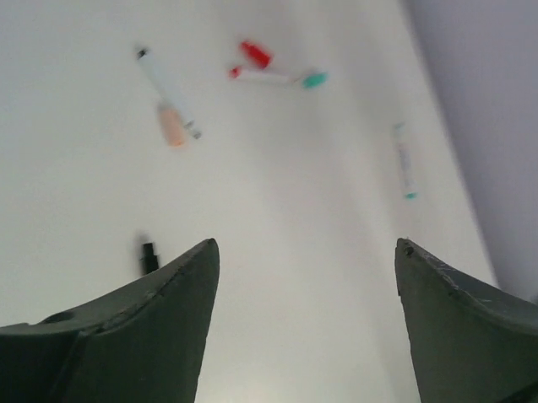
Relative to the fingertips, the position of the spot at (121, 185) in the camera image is higher.
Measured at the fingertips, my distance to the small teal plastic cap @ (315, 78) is 338 mm.
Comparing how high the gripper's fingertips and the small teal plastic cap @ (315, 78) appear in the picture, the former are lower.
